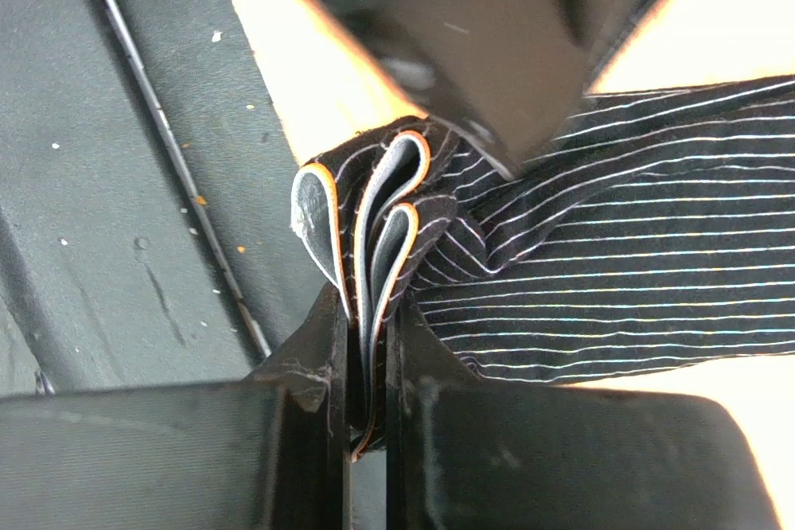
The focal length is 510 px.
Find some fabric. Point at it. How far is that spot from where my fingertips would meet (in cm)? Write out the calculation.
Where the fingertips would meet: at (374, 301), depth ≈ 14.9 cm
Fabric: at (681, 248), depth ≈ 16.5 cm
Forward = object depth - fingertip depth = 16.5 - 14.9 = 1.6 cm
Right of the fingertips ≈ 9.9 cm
Down from the fingertips ≈ -1.5 cm
Total distance = sqrt(forward^2 + right^2 + down^2) = sqrt(1.6^2 + 9.9^2 + (-1.5)^2) = 10.1 cm
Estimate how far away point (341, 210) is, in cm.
10.7
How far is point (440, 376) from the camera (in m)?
0.083
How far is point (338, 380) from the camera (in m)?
0.082
